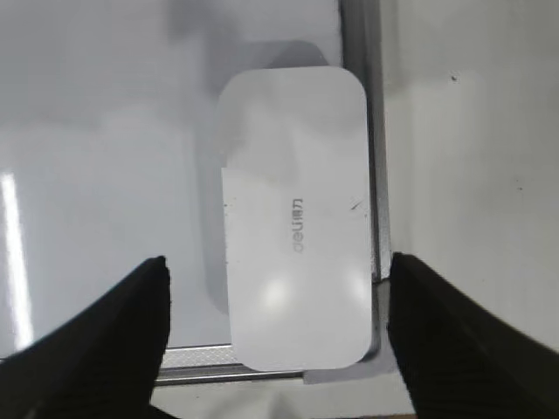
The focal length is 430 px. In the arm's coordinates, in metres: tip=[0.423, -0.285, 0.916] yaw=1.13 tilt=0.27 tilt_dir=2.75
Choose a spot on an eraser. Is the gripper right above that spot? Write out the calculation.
Eraser: at (296, 219)
Where the gripper would land: (276, 234)
Error right in the image ≈ 0.008 m
Error up in the image ≈ 0.006 m
Image right, in the arm's axes = (cos(yaw), sin(yaw)) = (cos(1.13), sin(1.13)) = (0.427, 0.904)
Image up, in the arm's axes = (-sin(yaw), cos(yaw)) = (-0.904, 0.427)
Move = error right * image right + error up * image up = 0.008 * (0.427, 0.904) + 0.006 * (-0.904, 0.427) = (-0.002, 0.010) m
New position = tip + move = (0.423, -0.285) + (-0.002, 0.010) = (0.421, -0.275) m
Length of the move = sqrt((-0.002)^2 + 0.010^2) = 0.010 m
Lined up (within 0.02 m)? 0.010 < 0.02, so yes
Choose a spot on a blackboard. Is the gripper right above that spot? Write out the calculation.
Blackboard: at (106, 175)
Where the gripper would land: (276, 234)
Error right in the image ≈ -0.083 m
Error up in the image ≈ 0.021 m
Image right, in the arm's axes = (cos(yaw), sin(yaw)) = (cos(1.13), sin(1.13)) = (0.427, 0.904)
Image up, in the arm's axes = (-sin(yaw), cos(yaw)) = (-0.904, 0.427)
Move = error right * image right + error up * image up = -0.083 * (0.427, 0.904) + 0.021 * (-0.904, 0.427) = (-0.054, -0.066) m
New position = tip + move = (0.423, -0.285) + (-0.054, -0.066) = (0.369, -0.351) m
Length of the move = sqrt((-0.054)^2 + (-0.066)^2) = 0.085 m
Lined up (within 0.02 m)? 0.085 >= 0.02, so no
